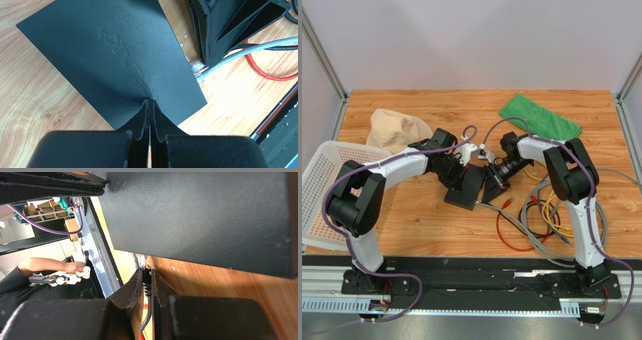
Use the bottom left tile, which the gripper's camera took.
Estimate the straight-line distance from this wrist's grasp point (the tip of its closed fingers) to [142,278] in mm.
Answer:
24

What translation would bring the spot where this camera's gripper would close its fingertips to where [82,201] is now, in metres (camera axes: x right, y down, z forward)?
(-0.166, -0.157, 0.235)

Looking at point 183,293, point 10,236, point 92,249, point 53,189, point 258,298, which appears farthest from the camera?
point 10,236

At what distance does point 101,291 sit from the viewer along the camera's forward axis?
2.994ft

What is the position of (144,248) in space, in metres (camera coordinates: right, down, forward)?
(-0.002, -0.005, 0.110)

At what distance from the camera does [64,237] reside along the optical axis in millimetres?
3986

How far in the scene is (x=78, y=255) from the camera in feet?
3.431

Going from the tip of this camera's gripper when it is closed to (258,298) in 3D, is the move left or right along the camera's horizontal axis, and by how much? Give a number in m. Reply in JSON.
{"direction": "right", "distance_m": 0.050}

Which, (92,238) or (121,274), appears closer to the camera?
(121,274)

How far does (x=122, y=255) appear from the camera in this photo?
0.805 feet

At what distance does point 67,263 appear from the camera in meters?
0.954

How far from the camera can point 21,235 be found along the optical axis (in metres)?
3.852

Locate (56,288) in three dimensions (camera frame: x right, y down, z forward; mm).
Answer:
(-536, 196, 875)

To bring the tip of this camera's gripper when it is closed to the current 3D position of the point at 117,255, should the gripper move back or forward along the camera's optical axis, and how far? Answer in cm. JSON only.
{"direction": "forward", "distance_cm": 13.1}

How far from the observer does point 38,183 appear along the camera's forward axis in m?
0.087

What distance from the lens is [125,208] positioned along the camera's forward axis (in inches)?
4.36

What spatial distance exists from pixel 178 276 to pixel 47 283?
3.335 ft

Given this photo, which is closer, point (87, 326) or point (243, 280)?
point (87, 326)

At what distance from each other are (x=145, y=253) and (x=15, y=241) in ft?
15.689

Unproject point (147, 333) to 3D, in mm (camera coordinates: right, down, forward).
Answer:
(0, 139, 267)

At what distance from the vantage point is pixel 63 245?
12.804 feet

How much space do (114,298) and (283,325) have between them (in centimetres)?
7.4

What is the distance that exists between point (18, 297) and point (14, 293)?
0.057 metres

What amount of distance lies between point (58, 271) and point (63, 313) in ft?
3.467

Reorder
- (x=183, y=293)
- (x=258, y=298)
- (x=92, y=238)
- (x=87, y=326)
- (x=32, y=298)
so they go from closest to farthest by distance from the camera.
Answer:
(x=87, y=326), (x=258, y=298), (x=183, y=293), (x=92, y=238), (x=32, y=298)

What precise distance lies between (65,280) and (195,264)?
962 millimetres
